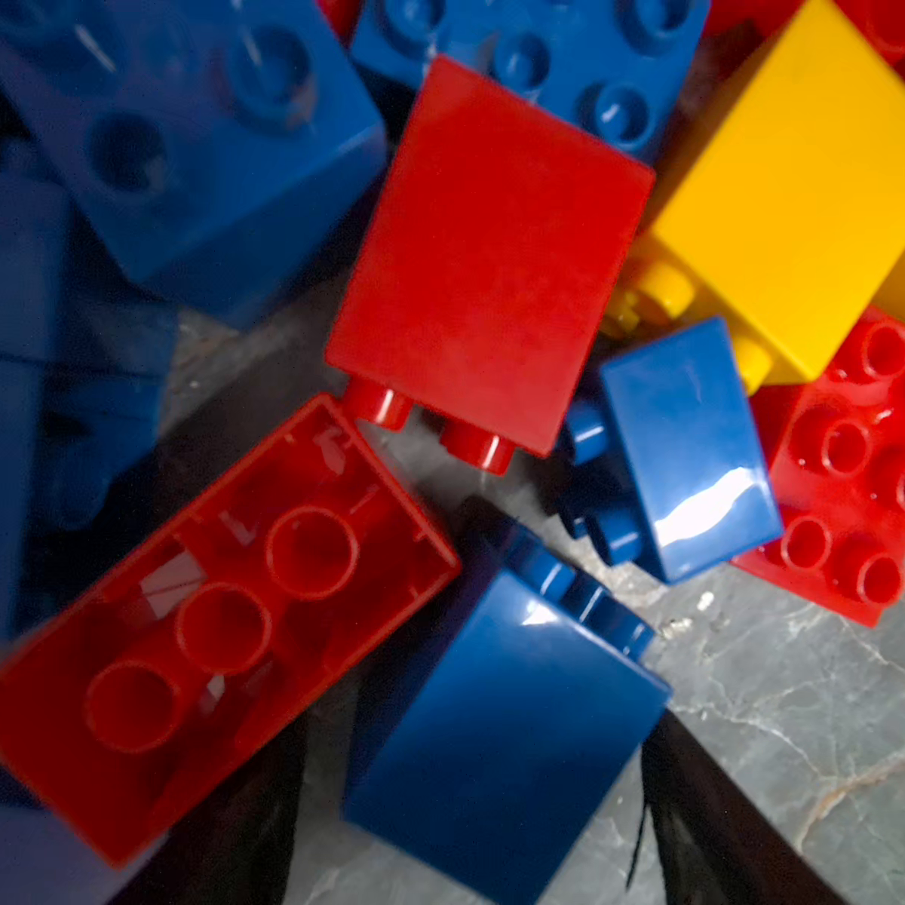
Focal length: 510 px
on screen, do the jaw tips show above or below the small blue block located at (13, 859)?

Above.

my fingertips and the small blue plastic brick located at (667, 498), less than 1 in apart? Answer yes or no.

No.

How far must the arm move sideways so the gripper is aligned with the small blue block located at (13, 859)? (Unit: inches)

Left: 2.8 in.

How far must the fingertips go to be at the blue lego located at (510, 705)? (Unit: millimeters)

Approximately 32 mm.

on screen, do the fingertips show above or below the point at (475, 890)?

Above.

